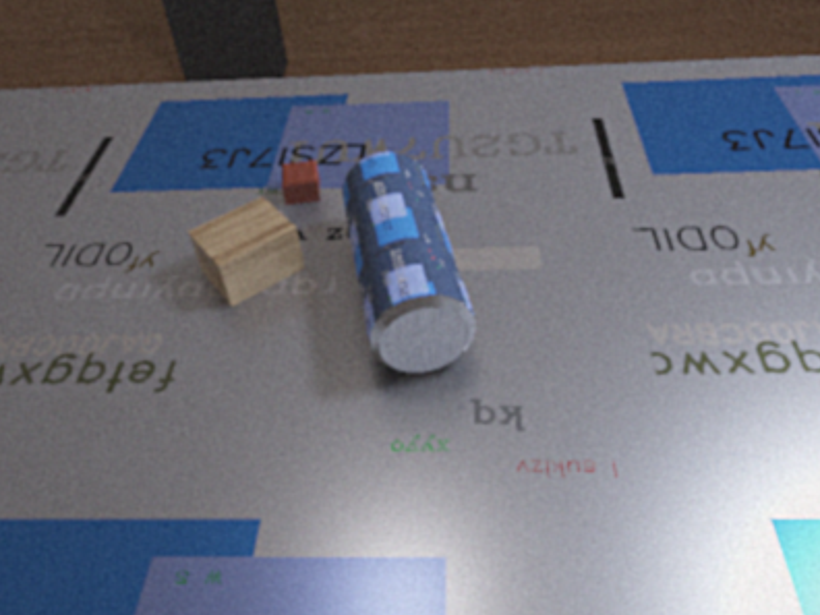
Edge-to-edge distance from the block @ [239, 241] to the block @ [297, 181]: 0.030 metres
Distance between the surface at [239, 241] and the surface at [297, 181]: 0.079 metres
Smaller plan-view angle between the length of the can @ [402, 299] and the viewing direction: 6 deg
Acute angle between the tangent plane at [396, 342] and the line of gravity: 0 deg
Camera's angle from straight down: 45 deg
